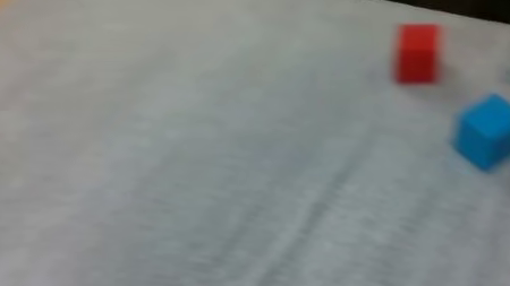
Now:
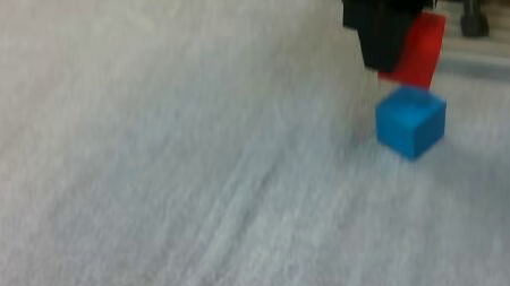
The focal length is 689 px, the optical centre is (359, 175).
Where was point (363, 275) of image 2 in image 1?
[424, 278]
